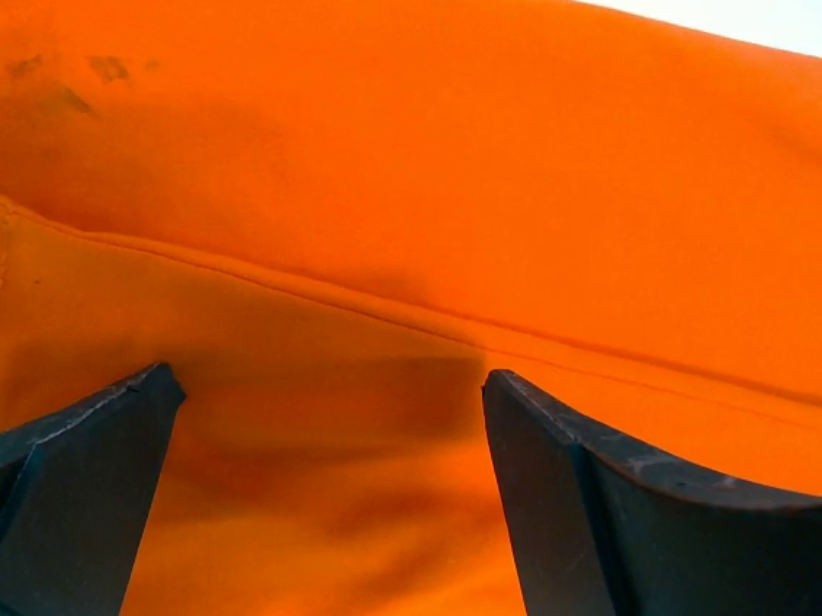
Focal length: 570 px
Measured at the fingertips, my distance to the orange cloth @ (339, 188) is 5.1cm.
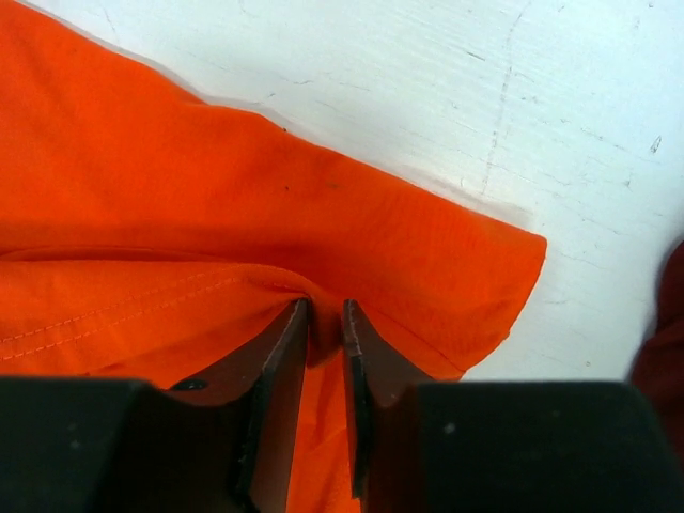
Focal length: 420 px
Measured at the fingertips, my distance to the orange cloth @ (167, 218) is 8.1cm.
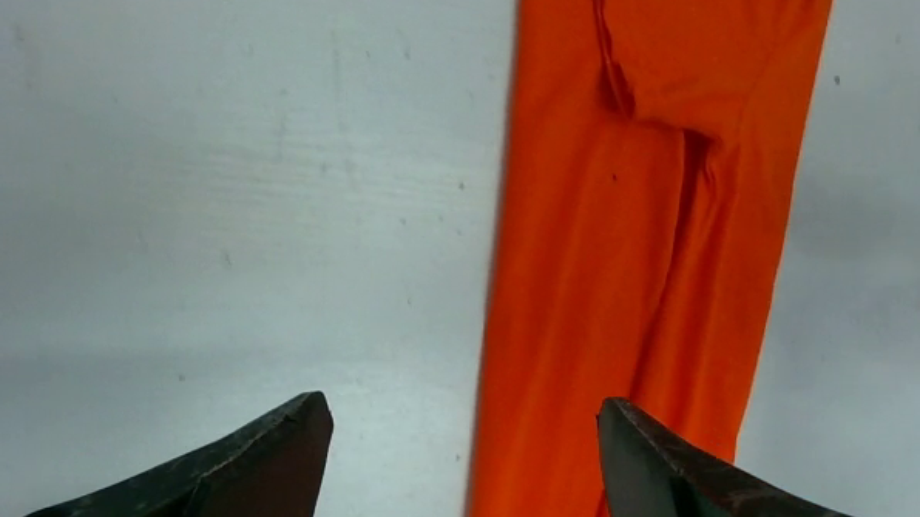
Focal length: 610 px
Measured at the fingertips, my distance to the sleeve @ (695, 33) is 28.0cm.
